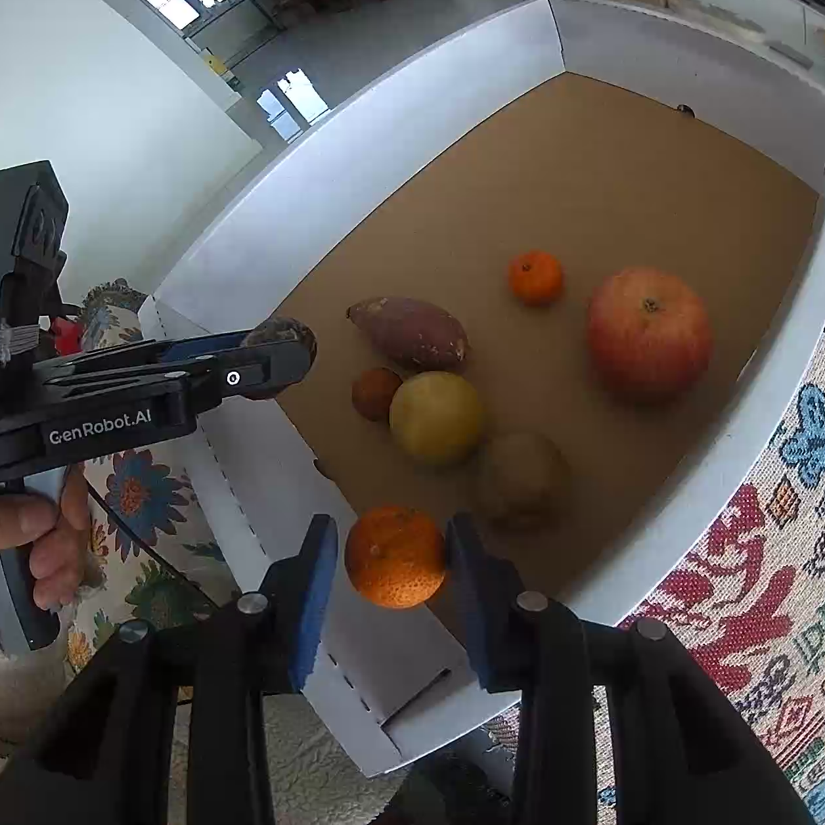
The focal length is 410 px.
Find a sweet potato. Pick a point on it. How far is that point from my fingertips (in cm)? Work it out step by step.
Where the fingertips would meet: pixel (391, 535), depth ≈ 12.9 cm
Sweet potato: pixel (416, 334), depth ≈ 20.8 cm
Forward = object depth - fingertip depth = 20.8 - 12.9 = 7.9 cm
Right of the fingertips ≈ 1.4 cm
Down from the fingertips ≈ -8.3 cm
Straight-line distance = sqrt(forward^2 + right^2 + down^2) = sqrt(7.9^2 + 1.4^2 + (-8.3)^2) = 11.5 cm
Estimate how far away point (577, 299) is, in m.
0.211
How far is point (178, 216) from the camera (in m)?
1.592
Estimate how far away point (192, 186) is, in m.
1.505
